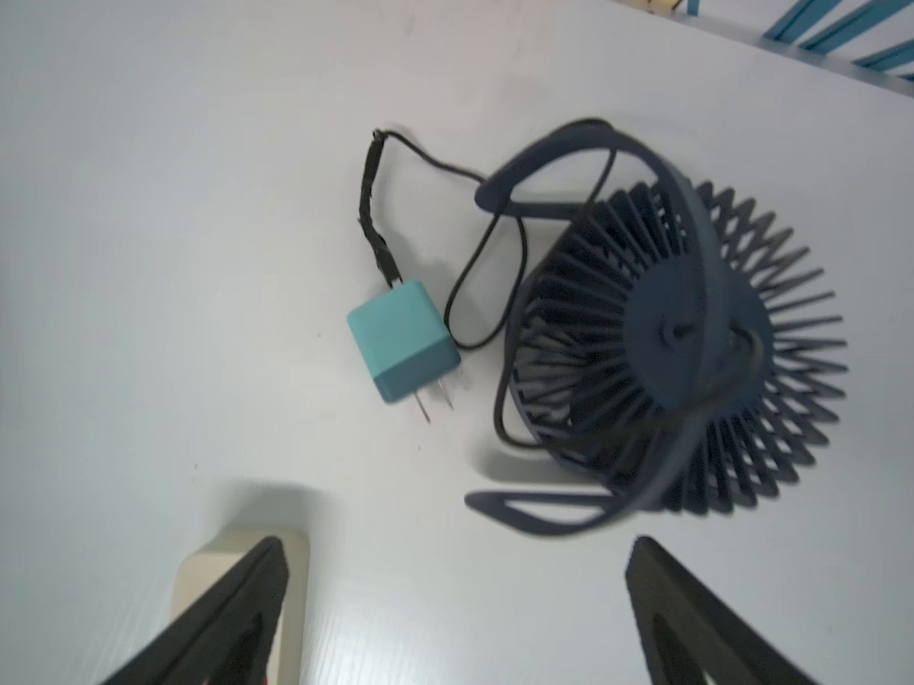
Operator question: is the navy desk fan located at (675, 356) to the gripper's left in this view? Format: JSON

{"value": false}

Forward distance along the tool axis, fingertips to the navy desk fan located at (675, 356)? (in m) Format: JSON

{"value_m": 0.066}

